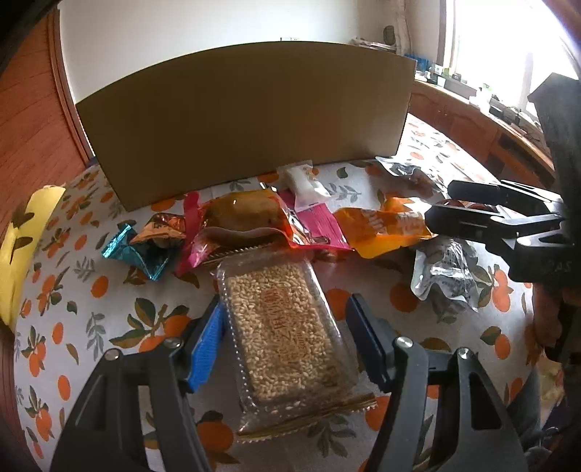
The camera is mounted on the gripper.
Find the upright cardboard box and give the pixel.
(x=247, y=120)
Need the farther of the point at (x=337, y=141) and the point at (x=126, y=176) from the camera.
Probably the point at (x=337, y=141).
